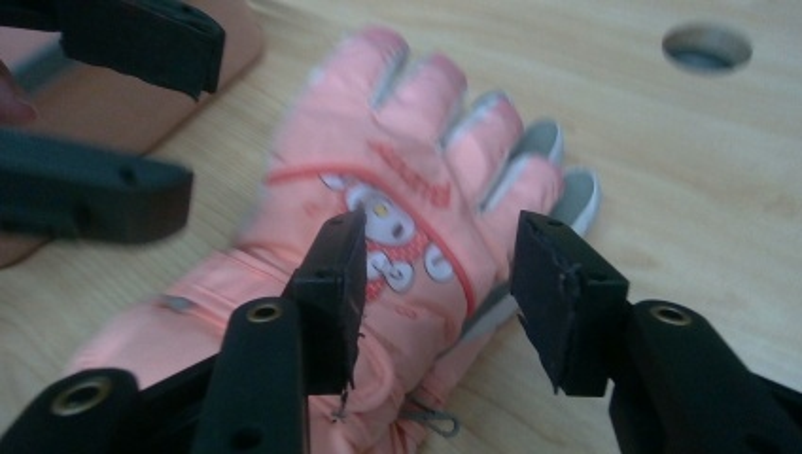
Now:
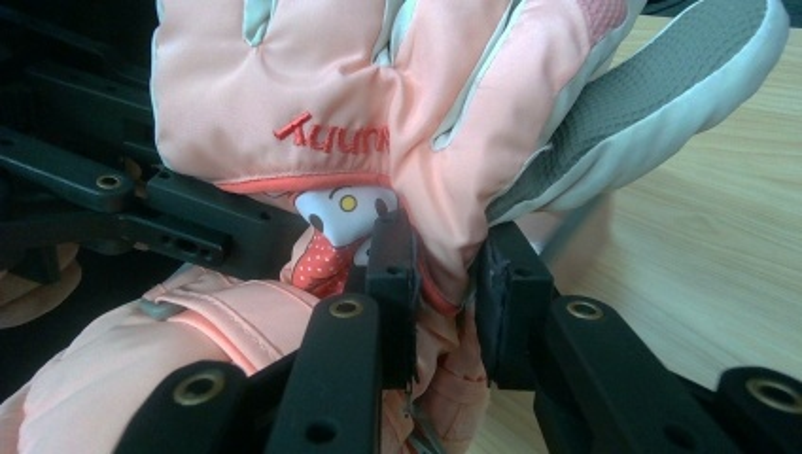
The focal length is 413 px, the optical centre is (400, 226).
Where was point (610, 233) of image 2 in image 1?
[263, 56]
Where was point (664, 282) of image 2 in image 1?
[288, 84]
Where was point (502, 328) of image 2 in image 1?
on the gripper
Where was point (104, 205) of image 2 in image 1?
moved
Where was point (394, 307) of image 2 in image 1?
on the gripper
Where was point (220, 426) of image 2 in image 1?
on the gripper
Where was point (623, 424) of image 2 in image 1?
on the gripper
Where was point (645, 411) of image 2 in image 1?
on the gripper
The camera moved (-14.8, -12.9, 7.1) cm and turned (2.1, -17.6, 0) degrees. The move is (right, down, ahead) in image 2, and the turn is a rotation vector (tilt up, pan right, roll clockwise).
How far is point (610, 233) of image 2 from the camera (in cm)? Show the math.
Match in image 1: (263, 56)
Lens distortion: small
Corrected for the turn = (263, 56) rotated by (-2.1, 17.6, 0) degrees = (396, 82)
Shift in x = 396 - 610 = -214 px
Pixels from centre = 396 - 400 = -4 px
Depth = (focal length × move right - pixels from centre × move ahead) / shift = (413 × (-14.8) - (-4) × 7.1) / (-214) = (-6112.4 - (-28.4)) / (-214) = -6084 / (-214) = 28.4 cm
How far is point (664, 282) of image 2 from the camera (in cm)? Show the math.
Match in image 1: (288, 84)
Lens distortion: small
Corrected for the turn = (288, 84) rotated by (-2.1, 17.6, 0) degrees = (418, 105)
Shift in x = 418 - 664 = -246 px
Pixels from centre = 418 - 400 = 18 px
Depth = (focal length × move right - pixels from centre × move ahead) / shift = (413 × (-14.8) - 18 × 7.1) / (-246) = (-6112.4 - 127.8) / (-246) = -6240.2 / (-246) = 25.4 cm
